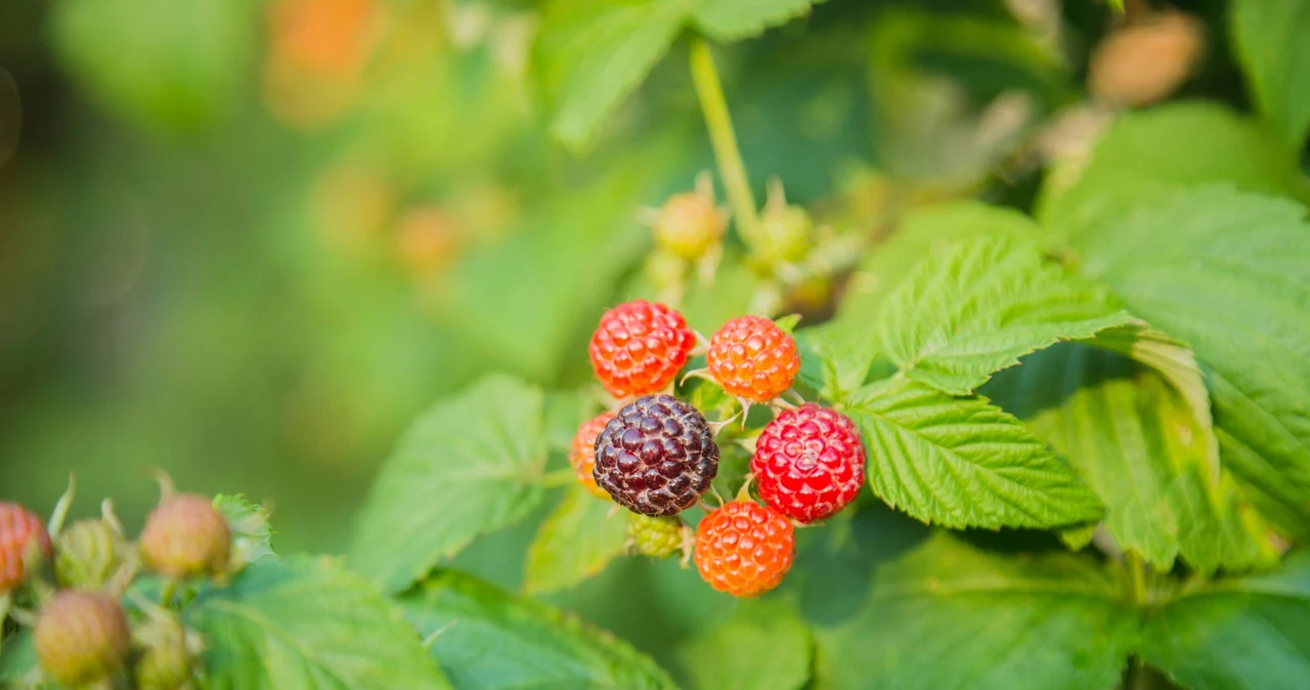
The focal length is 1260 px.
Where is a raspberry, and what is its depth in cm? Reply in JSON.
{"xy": [656, 456], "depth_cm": 13.1}
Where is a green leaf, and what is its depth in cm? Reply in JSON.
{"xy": [963, 460], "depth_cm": 14.1}
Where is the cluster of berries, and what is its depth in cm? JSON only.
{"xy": [688, 451], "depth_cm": 13.3}
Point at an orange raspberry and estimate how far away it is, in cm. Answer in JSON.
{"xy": [640, 347], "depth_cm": 14.3}
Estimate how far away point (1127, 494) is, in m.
0.15
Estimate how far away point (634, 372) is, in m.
0.14
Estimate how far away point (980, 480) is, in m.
0.14
